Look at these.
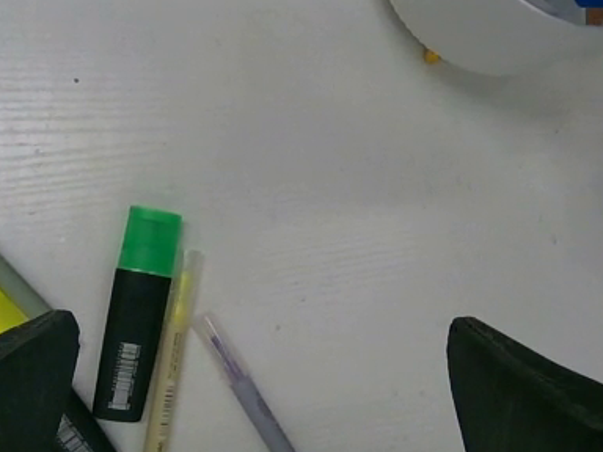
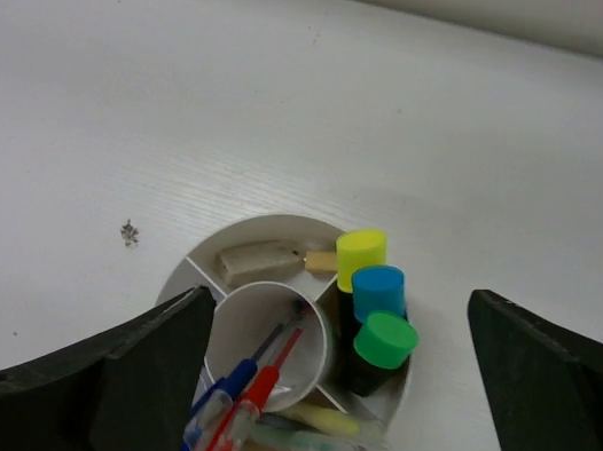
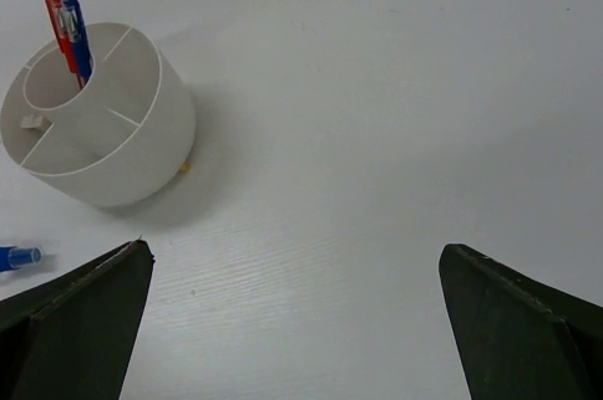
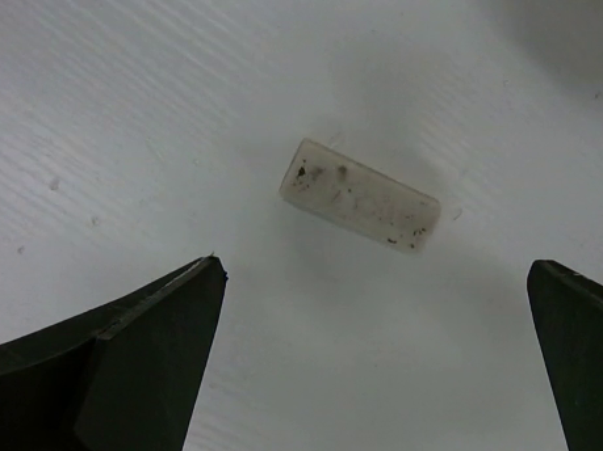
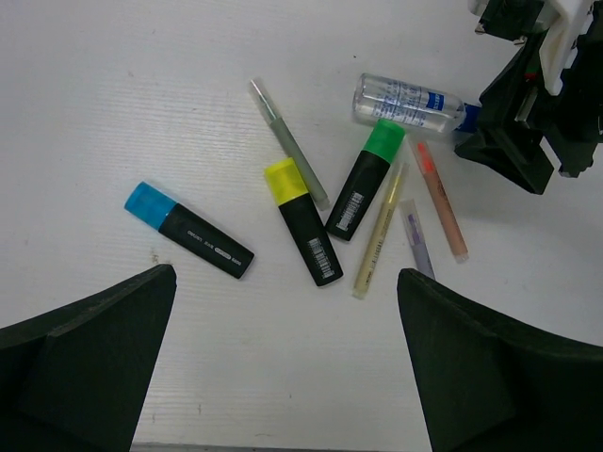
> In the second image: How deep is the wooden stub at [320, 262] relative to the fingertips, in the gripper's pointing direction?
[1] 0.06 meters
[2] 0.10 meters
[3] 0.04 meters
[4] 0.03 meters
2
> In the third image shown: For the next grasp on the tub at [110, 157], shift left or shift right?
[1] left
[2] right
1
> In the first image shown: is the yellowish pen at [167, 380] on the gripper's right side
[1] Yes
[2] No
2
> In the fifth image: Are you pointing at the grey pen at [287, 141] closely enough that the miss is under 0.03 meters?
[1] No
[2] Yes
1
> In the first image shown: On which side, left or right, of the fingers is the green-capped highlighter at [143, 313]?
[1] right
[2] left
2
